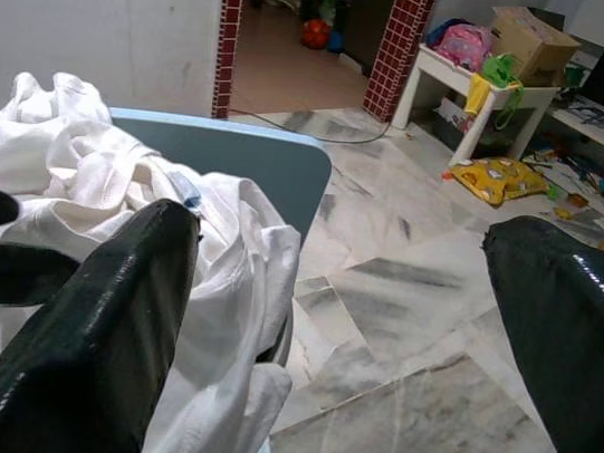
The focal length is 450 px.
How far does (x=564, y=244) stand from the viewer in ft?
0.25

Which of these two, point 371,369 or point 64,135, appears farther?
point 371,369

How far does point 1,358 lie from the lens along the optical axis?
6.0 cm

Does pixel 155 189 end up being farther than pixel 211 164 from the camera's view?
No

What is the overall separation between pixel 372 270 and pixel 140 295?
1224mm

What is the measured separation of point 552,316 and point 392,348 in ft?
3.45

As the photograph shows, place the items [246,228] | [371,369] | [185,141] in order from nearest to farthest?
[246,228] → [185,141] → [371,369]

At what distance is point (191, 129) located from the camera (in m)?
0.49

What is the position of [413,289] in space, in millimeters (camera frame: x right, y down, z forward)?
(305, 173, 1243)

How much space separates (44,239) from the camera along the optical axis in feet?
0.80

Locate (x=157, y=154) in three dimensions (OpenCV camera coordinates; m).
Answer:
(-0.118, -0.059, 0.371)

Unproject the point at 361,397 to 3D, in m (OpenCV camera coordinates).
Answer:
(0.125, 0.363, 0.964)

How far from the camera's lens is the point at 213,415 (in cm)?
25.6

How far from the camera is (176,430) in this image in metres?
0.25

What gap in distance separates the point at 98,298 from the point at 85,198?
274 mm

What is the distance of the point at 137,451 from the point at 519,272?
0.07 meters

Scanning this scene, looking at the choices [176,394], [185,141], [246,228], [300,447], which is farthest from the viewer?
[300,447]

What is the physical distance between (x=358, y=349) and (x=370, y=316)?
4.45 inches

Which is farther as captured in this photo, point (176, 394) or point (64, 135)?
point (64, 135)

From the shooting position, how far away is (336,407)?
937mm

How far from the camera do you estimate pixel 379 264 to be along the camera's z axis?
4.245ft

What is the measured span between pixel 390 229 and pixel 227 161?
98.4cm

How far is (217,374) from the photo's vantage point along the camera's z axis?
26.8cm
